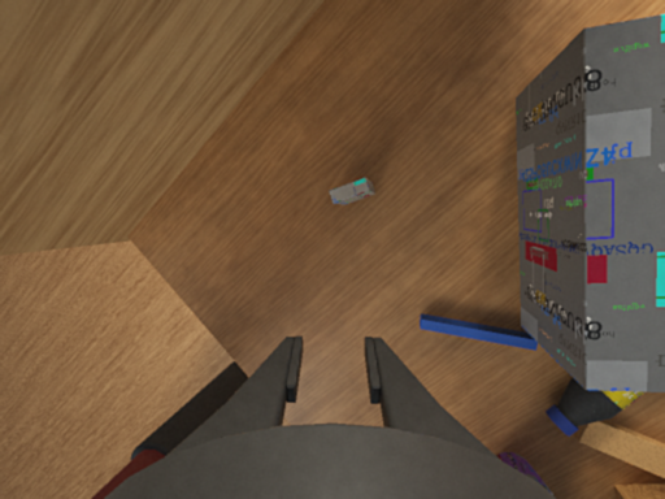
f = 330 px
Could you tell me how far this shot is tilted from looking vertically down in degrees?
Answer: about 14°
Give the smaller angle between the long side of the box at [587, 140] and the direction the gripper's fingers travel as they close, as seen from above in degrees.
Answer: about 85°
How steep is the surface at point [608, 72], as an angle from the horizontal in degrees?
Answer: about 0°
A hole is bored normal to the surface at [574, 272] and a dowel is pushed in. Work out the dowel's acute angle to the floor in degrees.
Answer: about 0°
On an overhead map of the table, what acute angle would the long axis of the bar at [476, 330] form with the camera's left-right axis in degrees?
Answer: about 7°
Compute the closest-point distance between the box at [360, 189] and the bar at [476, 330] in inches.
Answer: about 6.3 inches
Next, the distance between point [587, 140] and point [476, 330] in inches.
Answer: about 8.8 inches
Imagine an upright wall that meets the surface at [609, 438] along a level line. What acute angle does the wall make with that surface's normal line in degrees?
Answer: about 0°
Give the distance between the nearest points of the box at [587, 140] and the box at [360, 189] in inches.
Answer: about 6.3 inches
